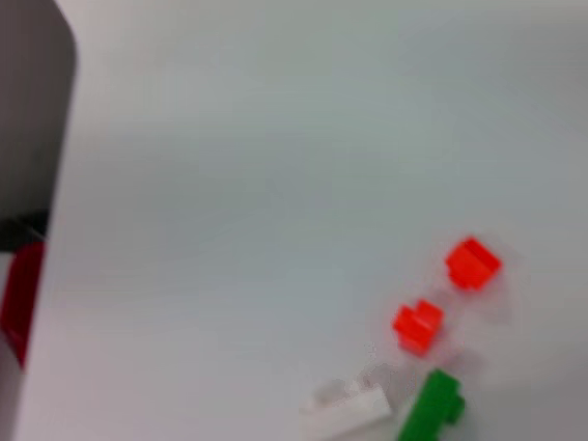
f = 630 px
I'd like the distance from the camera to the red block @ (471, 262). Approximately 9 inches.
